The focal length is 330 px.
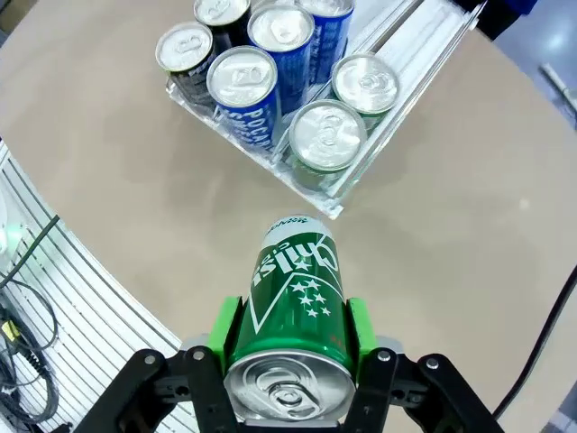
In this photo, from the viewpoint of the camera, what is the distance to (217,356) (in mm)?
106

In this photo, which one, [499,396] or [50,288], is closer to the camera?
[499,396]

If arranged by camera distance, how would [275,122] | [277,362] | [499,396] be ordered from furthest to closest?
1. [499,396]
2. [275,122]
3. [277,362]

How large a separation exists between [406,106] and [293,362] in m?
0.350

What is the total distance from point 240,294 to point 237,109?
210mm

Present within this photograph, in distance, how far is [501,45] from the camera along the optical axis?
4.181 feet

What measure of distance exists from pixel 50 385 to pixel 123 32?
0.661 meters

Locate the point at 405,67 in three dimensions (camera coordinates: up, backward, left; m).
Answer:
(0.200, -0.356, -0.147)

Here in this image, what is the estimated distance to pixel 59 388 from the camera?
0.489m

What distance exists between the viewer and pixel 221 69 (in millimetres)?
220

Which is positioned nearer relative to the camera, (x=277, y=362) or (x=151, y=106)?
(x=277, y=362)

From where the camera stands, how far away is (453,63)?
1.182ft

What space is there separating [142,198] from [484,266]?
427 mm

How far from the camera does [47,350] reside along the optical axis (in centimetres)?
49.0

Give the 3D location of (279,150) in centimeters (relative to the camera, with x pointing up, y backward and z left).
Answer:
(8.4, -35.1, 0.9)

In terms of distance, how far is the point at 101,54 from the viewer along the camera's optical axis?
1.211 ft

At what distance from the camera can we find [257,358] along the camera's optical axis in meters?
0.097

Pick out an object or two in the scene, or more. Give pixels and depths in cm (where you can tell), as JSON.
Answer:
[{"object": "black cable", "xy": [544, 332]}, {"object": "dispenser", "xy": [379, 81], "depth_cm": 22.0}]
